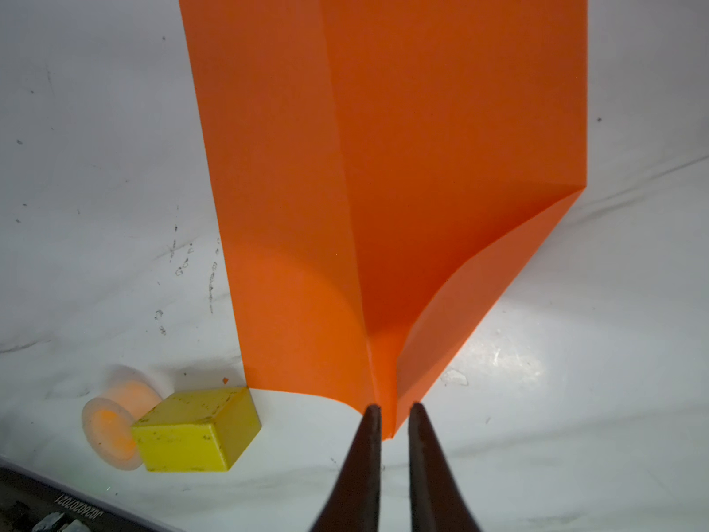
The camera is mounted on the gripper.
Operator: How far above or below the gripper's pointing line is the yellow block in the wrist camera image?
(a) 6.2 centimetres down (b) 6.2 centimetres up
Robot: a
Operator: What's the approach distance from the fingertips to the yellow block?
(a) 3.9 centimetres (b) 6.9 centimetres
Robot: a
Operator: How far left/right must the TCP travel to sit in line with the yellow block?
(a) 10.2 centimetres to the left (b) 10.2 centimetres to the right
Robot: a
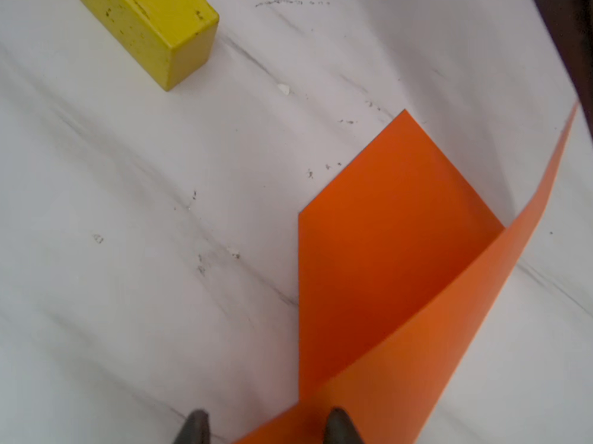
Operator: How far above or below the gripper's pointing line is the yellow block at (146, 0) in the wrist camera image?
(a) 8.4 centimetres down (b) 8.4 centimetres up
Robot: b
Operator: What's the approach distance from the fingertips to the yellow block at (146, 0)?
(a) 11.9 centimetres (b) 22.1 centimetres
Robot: a
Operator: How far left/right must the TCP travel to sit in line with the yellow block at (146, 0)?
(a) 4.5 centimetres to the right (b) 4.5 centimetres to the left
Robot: b
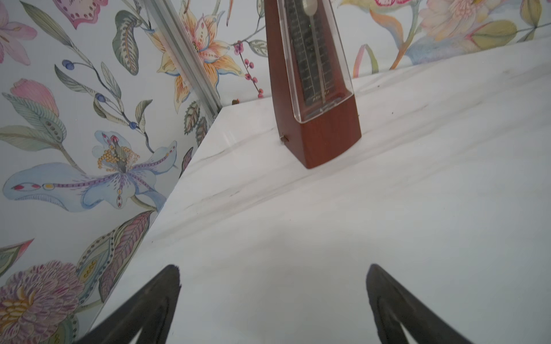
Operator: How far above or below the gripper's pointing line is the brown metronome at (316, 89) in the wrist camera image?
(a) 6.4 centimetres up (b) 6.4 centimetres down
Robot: a
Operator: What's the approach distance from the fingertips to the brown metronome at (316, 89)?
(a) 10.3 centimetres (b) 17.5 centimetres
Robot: b
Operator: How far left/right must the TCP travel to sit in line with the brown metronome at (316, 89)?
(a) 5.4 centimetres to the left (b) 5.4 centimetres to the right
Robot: b
